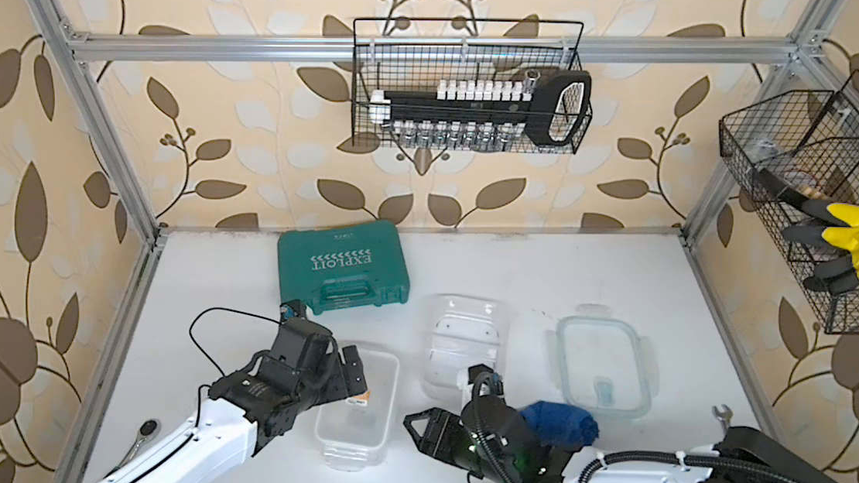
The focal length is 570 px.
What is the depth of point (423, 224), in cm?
125.8
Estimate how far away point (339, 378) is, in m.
0.762
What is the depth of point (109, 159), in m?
1.110
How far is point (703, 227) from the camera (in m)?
1.223
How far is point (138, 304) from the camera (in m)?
1.129
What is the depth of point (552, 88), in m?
0.825
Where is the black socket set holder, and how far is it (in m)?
(556, 107), 0.853 m
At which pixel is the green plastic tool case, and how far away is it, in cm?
(319, 270), 110.4 cm
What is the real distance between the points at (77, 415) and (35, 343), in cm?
18.5
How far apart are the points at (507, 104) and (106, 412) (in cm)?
82.6
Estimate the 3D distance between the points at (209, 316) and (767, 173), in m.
0.780
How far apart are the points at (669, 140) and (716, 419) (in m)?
0.525
